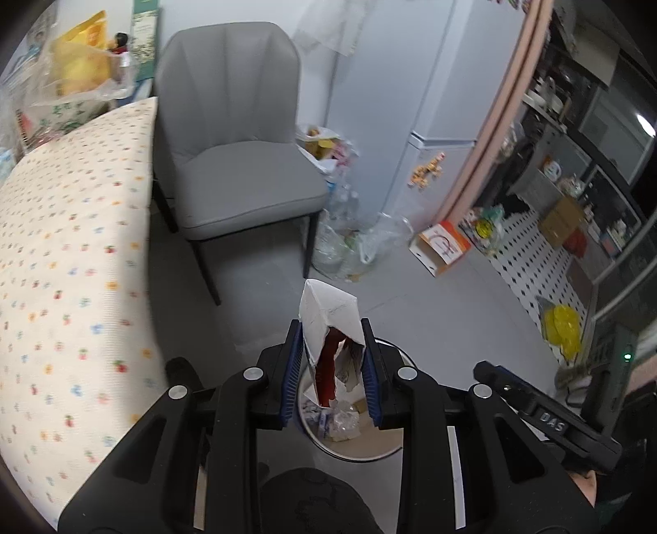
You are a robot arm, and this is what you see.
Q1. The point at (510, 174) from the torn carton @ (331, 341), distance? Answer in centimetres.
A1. 184.5 cm

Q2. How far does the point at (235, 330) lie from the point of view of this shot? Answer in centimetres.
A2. 84.5 cm

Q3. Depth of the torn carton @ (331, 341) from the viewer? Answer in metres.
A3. 0.091 m

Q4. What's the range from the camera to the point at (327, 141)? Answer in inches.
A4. 39.4 in

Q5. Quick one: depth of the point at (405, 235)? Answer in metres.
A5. 0.883 m

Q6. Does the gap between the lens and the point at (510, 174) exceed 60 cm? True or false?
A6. true

